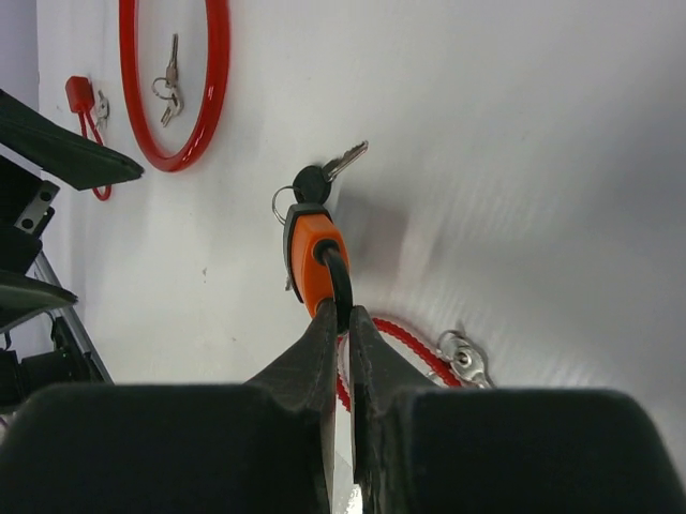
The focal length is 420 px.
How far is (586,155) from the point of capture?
13.8cm

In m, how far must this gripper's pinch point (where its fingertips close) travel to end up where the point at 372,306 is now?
0.064

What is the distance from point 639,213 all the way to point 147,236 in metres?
0.398

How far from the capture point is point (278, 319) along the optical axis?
0.884 feet

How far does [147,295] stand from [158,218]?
88 millimetres

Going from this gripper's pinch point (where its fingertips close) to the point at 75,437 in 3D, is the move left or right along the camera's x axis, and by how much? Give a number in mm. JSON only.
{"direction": "left", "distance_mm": 20}

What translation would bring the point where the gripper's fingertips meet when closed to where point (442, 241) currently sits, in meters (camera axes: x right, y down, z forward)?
(0.042, -0.027, 0.031)

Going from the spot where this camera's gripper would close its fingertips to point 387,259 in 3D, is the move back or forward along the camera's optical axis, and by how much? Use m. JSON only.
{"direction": "forward", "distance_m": 0.053}

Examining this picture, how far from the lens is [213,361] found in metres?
0.338

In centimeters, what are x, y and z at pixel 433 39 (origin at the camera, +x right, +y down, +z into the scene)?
(3.6, -9.2, 17.2)

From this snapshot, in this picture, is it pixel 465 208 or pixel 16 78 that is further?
pixel 16 78

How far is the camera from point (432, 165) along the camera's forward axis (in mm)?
179

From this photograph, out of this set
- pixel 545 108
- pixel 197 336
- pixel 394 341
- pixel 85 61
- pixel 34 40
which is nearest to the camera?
pixel 545 108

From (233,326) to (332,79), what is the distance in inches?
7.35

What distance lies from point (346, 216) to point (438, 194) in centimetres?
5.6

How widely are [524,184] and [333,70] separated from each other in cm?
11.6

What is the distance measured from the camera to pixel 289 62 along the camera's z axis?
0.235 metres

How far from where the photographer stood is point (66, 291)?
189 millimetres

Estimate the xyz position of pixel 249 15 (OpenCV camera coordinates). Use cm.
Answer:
(-6.0, -15.2, 25.6)

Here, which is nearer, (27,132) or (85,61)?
(27,132)

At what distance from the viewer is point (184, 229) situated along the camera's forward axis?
0.347 meters

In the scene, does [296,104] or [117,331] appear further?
[117,331]

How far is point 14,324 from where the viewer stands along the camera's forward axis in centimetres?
22.5

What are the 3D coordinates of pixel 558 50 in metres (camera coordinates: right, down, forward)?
(0.072, -0.072, 0.140)

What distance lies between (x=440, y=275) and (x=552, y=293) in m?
0.047

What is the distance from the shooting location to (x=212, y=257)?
32.0 cm

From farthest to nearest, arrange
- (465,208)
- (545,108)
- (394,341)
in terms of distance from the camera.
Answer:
(394,341) → (465,208) → (545,108)
